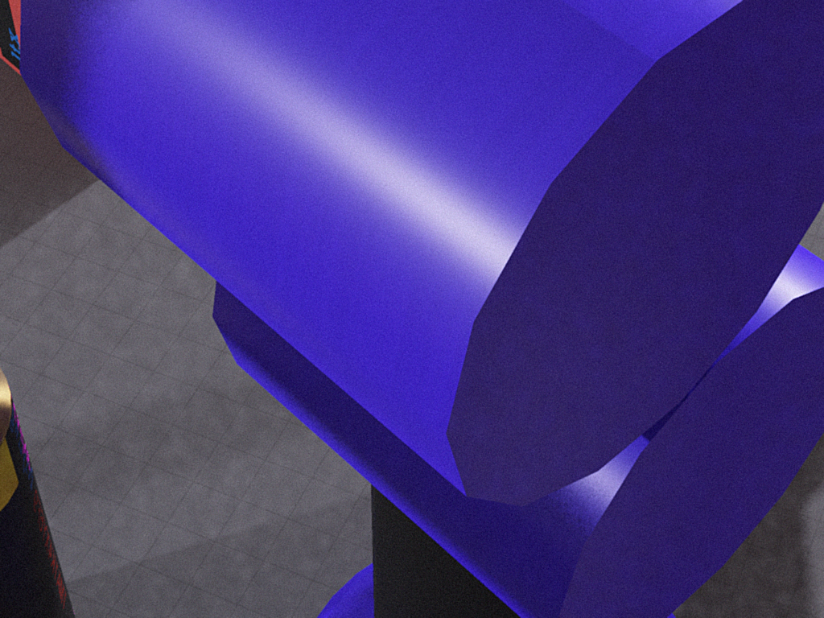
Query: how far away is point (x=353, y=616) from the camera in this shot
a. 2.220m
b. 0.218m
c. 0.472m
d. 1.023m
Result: c. 0.472m
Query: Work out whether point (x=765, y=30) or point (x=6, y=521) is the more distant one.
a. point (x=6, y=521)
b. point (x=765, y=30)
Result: a. point (x=6, y=521)
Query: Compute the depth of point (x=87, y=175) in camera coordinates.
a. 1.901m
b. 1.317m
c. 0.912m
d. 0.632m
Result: d. 0.632m
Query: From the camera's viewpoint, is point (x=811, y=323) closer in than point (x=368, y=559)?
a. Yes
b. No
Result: a. Yes
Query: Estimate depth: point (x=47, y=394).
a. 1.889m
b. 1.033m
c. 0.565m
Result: c. 0.565m
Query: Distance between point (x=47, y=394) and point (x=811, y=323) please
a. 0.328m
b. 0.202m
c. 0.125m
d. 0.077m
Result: a. 0.328m
